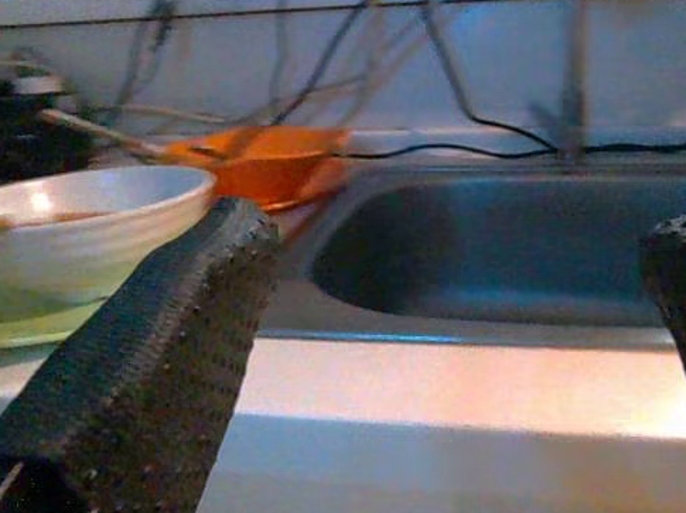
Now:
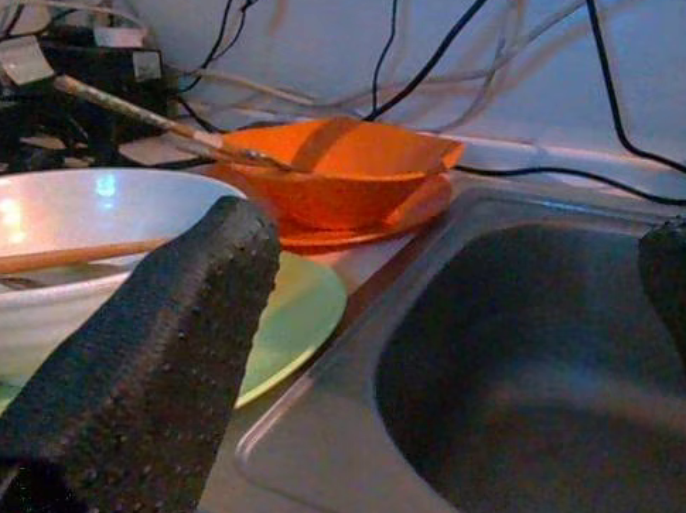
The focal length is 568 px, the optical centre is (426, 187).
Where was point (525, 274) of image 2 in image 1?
[410, 222]
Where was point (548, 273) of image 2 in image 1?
[427, 219]
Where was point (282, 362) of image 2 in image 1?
hidden
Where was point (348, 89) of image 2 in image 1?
[252, 105]
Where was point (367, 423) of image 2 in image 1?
[305, 289]
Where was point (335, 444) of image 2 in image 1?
[288, 299]
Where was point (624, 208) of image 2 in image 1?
[478, 165]
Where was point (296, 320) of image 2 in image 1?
hidden
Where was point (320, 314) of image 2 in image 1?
hidden
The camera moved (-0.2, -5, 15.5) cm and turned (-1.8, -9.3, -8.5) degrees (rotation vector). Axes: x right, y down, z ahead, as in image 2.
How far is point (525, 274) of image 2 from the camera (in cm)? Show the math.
In image 1: (410, 222)
Lens distortion: small
Without the rotation = (410, 222) rotated by (1.8, 9.3, 8.5) degrees = (499, 208)
Shift in y = 208 − 274 = -66 px
Pixels from centre = 208 − 187 = 21 px
Depth = (focal length × move down − pixels from centre × move ahead) ÷ shift = (568 × (-5) − 21 × 15.5) ÷ (-66) = (-2840 − 325.5) ÷ (-66) = -3165.5 ÷ (-66) = 48.0 cm
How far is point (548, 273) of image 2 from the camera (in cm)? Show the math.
In image 1: (427, 219)
Lens distortion: small
Without the rotation = (427, 219) rotated by (1.8, 9.3, 8.5) degrees = (516, 208)
Shift in y = 208 − 273 = -65 px
Pixels from centre = 208 − 187 = 21 px
Depth = (focal length × move down − pixels from centre × move ahead) ÷ shift = (568 × (-5) − 21 × 15.5) ÷ (-65) = (-2840 − 325.5) ÷ (-65) = -3165.5 ÷ (-65) = 48.7 cm
